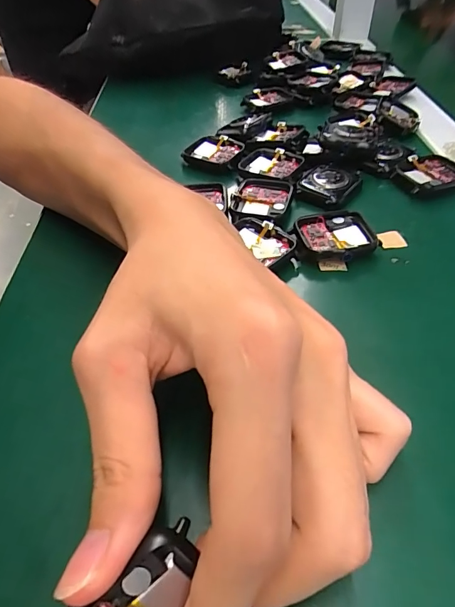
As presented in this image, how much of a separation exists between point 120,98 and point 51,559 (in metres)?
0.51

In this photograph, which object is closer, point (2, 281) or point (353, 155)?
point (353, 155)

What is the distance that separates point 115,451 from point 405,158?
281 millimetres

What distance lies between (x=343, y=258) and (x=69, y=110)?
19.9cm

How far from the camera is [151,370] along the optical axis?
128 millimetres

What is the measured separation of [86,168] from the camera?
0.675 ft

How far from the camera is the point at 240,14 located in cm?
41.5

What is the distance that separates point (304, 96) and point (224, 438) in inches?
14.79

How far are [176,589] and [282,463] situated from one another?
0.05 metres

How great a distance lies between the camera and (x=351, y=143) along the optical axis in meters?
0.29

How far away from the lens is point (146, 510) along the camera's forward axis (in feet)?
0.34

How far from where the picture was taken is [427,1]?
1.53 meters

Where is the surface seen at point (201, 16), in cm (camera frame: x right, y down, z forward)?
(-2.7, -29.4, 41.3)

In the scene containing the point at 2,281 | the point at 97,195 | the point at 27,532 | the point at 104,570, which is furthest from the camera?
the point at 2,281

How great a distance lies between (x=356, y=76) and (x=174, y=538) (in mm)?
442

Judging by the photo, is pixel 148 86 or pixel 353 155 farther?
pixel 148 86

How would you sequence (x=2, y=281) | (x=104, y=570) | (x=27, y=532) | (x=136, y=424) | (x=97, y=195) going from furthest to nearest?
(x=2, y=281) > (x=97, y=195) > (x=27, y=532) > (x=136, y=424) > (x=104, y=570)

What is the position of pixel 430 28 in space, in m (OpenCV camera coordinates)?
(0.879, -1.187, 1.741)

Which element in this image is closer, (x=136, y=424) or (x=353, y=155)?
(x=136, y=424)

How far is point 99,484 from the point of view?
111 mm

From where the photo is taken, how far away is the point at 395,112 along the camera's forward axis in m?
0.34

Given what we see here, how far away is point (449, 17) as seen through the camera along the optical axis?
1.67 m

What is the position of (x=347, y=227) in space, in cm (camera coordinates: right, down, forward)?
(7.2, -4.6, 24.2)
